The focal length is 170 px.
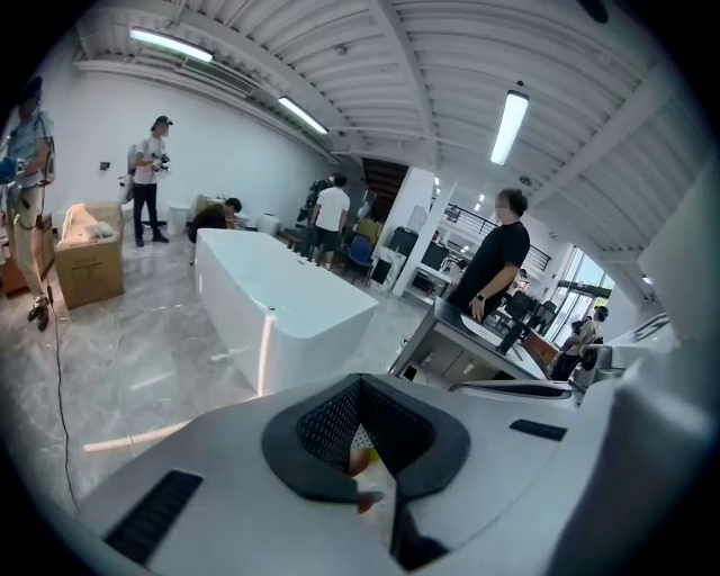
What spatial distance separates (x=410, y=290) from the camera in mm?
3464

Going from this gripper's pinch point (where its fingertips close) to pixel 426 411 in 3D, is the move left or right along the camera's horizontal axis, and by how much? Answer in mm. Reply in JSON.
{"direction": "right", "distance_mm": 21}

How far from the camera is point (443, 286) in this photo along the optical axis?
3.243 m

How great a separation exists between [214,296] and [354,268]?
2848mm

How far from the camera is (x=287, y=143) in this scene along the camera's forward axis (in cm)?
333.6

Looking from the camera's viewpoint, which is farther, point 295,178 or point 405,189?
point 295,178

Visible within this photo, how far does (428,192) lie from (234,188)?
4.749 metres

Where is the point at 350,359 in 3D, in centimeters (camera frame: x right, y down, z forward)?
(-7.0, 60.8, 140.5)

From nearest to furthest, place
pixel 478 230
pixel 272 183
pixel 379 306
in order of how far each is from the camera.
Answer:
pixel 379 306
pixel 272 183
pixel 478 230

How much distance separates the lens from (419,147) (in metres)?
2.816

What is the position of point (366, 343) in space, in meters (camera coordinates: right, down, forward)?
(0.079, 0.566, 1.712)

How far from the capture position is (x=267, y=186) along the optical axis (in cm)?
358.9

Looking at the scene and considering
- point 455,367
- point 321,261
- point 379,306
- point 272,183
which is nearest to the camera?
point 455,367

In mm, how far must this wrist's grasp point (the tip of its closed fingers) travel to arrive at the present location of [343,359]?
1204

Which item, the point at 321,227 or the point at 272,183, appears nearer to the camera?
the point at 321,227

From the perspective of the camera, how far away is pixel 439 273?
3095 mm

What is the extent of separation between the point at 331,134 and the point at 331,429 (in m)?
4.521

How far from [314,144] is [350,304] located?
4.813m

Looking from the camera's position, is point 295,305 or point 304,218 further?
point 304,218

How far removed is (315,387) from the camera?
0.086 metres

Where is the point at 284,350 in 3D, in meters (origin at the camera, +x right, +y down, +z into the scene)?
(-0.292, 0.241, 0.615)

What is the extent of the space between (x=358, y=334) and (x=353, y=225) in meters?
3.268

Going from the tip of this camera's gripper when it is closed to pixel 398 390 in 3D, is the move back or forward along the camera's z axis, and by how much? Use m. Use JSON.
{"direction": "back", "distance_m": 0.027}

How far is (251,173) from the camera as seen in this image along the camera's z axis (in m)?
3.121

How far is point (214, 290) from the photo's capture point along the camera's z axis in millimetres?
953

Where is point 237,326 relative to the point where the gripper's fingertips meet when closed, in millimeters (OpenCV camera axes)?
(-653, 149, 680)

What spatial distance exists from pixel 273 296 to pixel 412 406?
1767 mm
